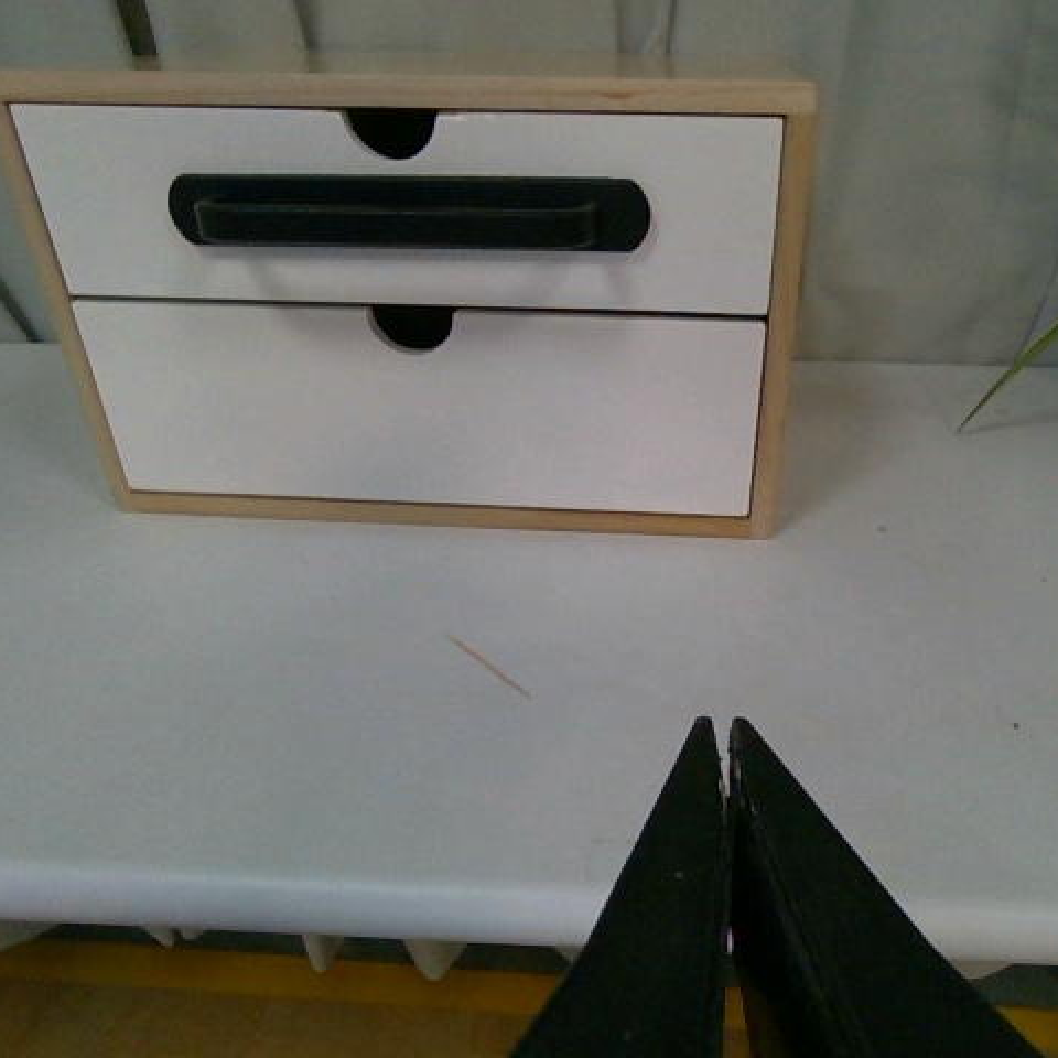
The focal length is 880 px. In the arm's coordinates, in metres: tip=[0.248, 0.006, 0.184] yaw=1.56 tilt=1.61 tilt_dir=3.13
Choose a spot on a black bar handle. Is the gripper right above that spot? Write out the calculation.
Black bar handle: at (598, 214)
Where the gripper would land: below the picture
Error right in the picture ≈ -0.021 m
Error up in the picture ≈ 0.295 m
Picture right, in the arm's axes = (cos(yaw), sin(yaw)) = (cos(1.56), sin(1.56)) = (0.011, 1.000)
Picture up, in the arm's axes = (-sin(yaw), cos(yaw)) = (-1.000, 0.011)
Move = error right * picture right + error up * picture up = -0.021 * (0.011, 1.000) + 0.295 * (-1.000, 0.011) = (-0.295, -0.018) m
New position = tip + move = (0.248, 0.006) + (-0.295, -0.018) = (-0.047, -0.012) m
Distance to move = sqrt((-0.295)^2 + (-0.018)^2) = 0.296 m
Lined up (within 0.02 m)? 0.296 >= 0.02, so no
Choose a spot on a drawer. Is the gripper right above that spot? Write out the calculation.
Drawer: at (104, 164)
Where the gripper would land: below the picture
Error right in the picture ≈ -0.230 m
Error up in the picture ≈ 0.319 m
Picture right, in the arm's axes = (cos(yaw), sin(yaw)) = (cos(1.56), sin(1.56)) = (0.011, 1.000)
Picture up, in the arm's axes = (-sin(yaw), cos(yaw)) = (-1.000, 0.011)
Move = error right * picture right + error up * picture up = -0.230 * (0.011, 1.000) + 0.319 * (-1.000, 0.011) = (-0.322, -0.226) m
New position = tip + move = (0.248, 0.006) + (-0.322, -0.226) = (-0.074, -0.220) m
Distance to move = sqrt((-0.322)^2 + (-0.226)^2) = 0.393 m
Lined up (within 0.02 m)? 0.393 >= 0.02, so no
